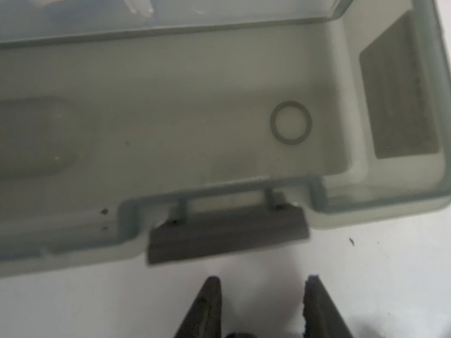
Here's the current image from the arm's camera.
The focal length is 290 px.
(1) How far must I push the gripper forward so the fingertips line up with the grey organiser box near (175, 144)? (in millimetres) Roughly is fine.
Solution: 30 mm.
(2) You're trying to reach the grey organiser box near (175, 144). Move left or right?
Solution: Left.
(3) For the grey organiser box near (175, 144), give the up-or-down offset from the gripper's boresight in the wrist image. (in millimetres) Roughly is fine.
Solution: Up 37 mm.
